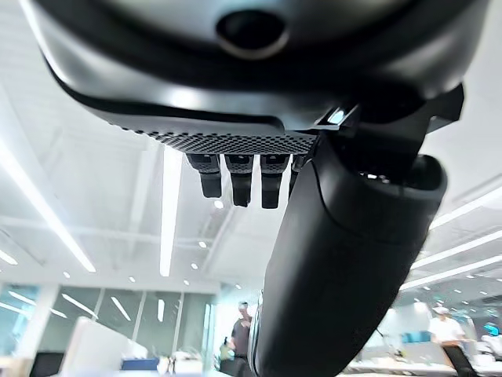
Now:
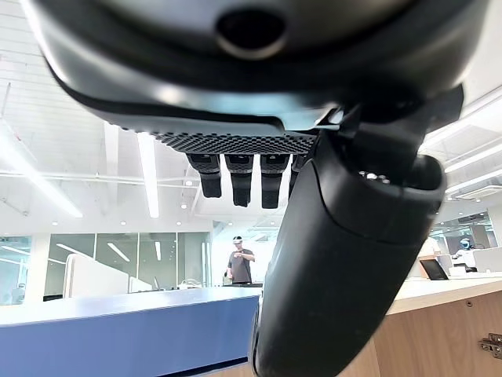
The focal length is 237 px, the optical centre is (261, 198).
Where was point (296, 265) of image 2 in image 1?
on the gripper
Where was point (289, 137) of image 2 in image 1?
on the gripper
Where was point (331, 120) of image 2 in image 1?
on the gripper
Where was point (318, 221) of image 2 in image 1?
on the gripper
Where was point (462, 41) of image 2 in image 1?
on the gripper
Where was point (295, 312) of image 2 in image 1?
on the gripper
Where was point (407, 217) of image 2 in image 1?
on the gripper
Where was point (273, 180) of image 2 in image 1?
on the gripper
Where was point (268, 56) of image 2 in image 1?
on the gripper
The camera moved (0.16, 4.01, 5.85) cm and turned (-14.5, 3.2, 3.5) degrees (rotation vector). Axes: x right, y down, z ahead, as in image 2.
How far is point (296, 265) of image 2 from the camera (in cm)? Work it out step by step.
In image 1: it moves with the camera, so can't triangulate
Estimated depth: about 6.1 cm
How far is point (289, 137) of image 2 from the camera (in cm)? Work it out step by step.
In image 1: it moves with the camera, so can't triangulate
Estimated depth: about 7.5 cm
